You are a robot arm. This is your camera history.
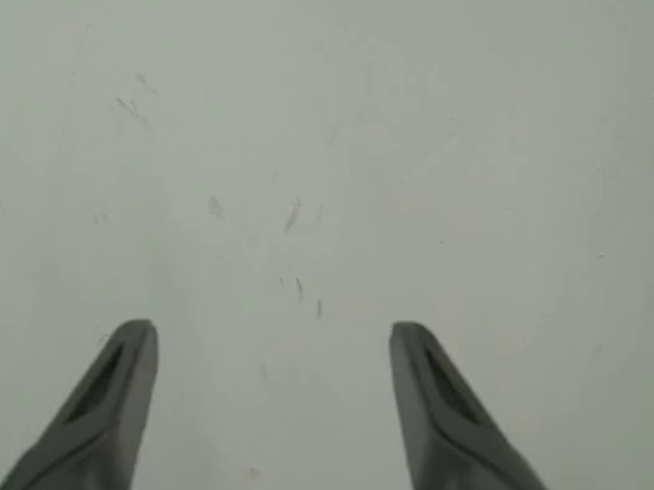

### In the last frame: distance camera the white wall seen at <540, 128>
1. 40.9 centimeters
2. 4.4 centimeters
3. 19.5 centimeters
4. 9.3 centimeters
1

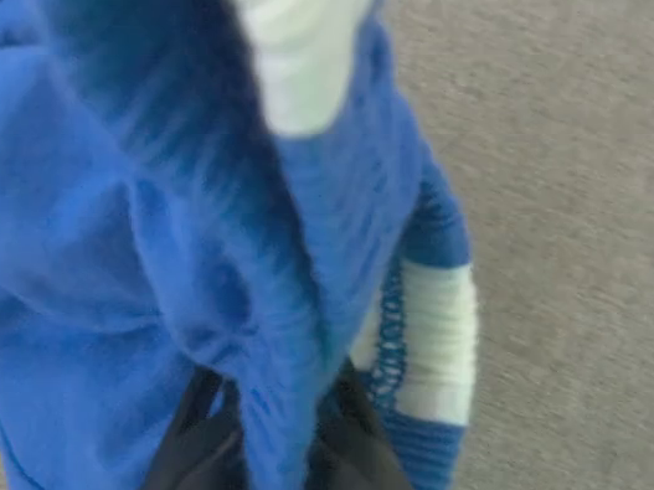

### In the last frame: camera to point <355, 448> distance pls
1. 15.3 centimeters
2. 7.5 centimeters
2

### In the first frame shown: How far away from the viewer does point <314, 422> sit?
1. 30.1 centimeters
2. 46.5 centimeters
2

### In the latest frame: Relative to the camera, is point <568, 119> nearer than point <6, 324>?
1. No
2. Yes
1

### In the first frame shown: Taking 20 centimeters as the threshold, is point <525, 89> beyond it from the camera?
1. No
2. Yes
2

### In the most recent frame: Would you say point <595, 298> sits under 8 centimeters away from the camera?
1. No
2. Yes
1

